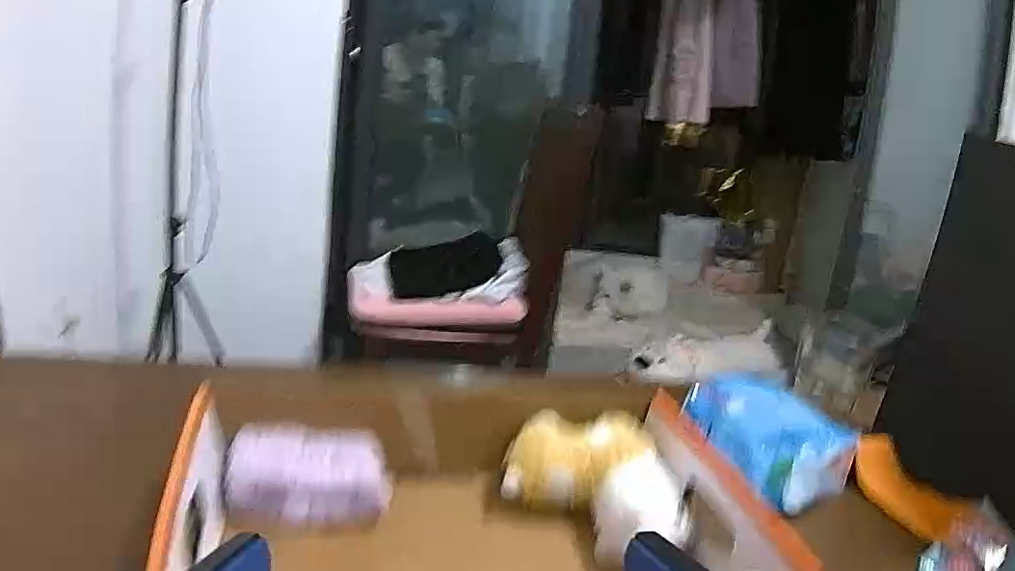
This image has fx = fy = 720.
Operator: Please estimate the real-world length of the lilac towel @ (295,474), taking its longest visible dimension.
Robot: 102 millimetres
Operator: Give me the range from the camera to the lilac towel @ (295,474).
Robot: 435 millimetres
